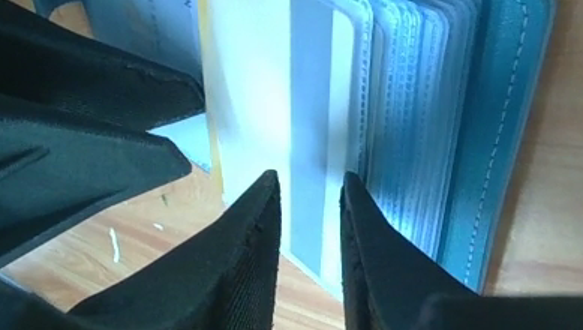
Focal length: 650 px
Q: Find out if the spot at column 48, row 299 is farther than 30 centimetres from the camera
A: yes
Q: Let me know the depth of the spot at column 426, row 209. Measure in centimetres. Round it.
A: about 15 centimetres
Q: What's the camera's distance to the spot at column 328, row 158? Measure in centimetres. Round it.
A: about 15 centimetres
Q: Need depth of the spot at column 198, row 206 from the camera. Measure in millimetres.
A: about 261 millimetres
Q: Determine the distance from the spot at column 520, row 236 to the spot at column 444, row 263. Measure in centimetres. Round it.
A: about 2 centimetres
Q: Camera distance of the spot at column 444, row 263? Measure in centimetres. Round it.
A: about 16 centimetres
